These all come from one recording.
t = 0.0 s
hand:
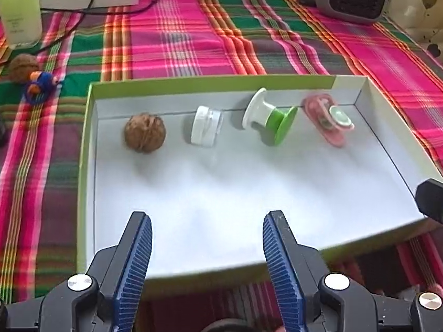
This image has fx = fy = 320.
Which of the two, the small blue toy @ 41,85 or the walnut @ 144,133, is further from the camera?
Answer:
the small blue toy
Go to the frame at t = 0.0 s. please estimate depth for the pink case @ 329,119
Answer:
about 0.246 m
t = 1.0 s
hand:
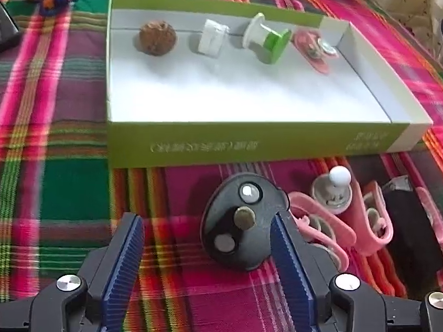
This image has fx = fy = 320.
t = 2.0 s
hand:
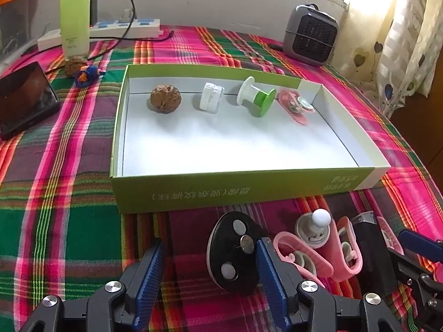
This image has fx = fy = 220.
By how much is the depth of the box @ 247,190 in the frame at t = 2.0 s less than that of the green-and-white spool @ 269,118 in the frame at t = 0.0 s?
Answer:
0.094 m
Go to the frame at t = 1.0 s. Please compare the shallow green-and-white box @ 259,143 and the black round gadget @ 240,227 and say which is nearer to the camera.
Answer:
the black round gadget
